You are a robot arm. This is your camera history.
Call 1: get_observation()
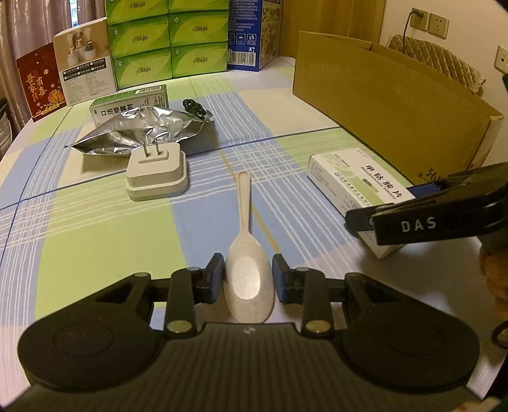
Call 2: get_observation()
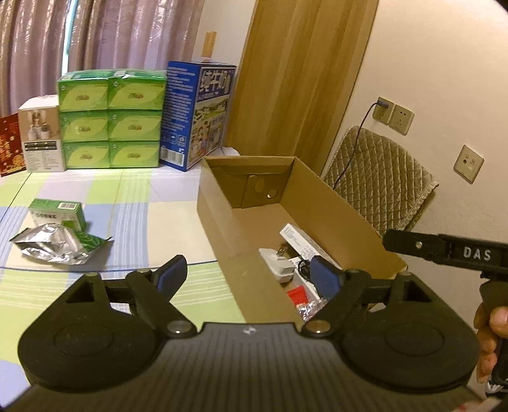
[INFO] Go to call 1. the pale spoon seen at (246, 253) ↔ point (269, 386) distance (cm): 12.1
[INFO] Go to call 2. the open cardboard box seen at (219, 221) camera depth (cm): 36.7
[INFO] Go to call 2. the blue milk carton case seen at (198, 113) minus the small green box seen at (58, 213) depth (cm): 23.2
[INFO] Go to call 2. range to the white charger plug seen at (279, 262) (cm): 36.2
